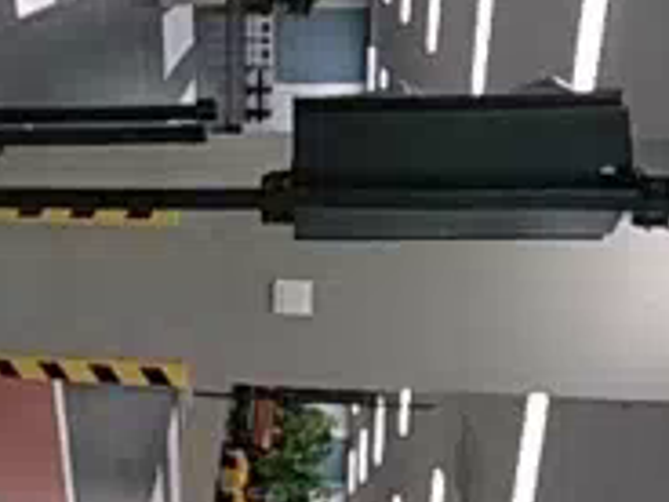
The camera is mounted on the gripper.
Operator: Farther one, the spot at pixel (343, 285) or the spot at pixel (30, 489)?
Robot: spot at pixel (30, 489)
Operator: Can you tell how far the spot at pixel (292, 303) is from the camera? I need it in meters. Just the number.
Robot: 2.66
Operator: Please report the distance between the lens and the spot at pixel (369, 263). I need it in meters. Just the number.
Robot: 2.62
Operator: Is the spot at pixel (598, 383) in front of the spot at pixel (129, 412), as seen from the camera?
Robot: Yes
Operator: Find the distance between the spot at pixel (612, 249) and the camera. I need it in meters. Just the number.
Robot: 2.62
